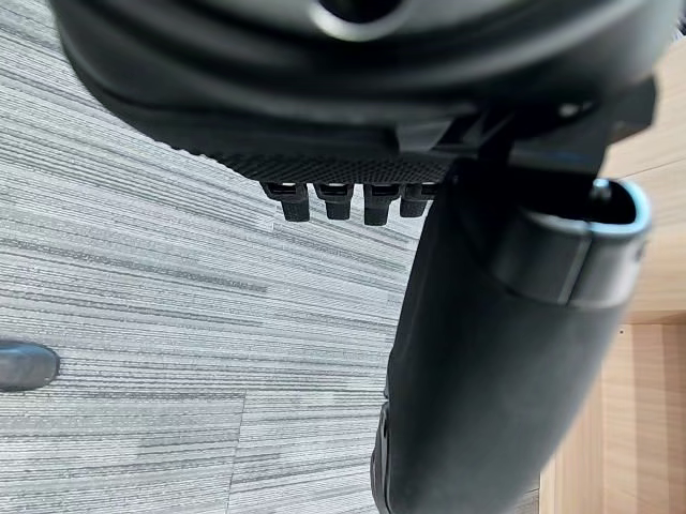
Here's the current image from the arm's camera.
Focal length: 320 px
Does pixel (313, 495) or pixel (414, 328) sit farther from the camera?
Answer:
The more distant is pixel (313, 495).
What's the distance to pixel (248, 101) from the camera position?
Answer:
4.5 cm, roughly.
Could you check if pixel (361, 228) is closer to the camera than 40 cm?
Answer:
no
